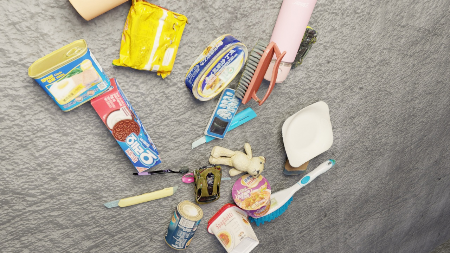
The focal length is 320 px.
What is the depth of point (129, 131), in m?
0.62
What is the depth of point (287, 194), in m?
0.98
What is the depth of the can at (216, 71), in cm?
67.1
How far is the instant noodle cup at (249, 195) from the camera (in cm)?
93.5
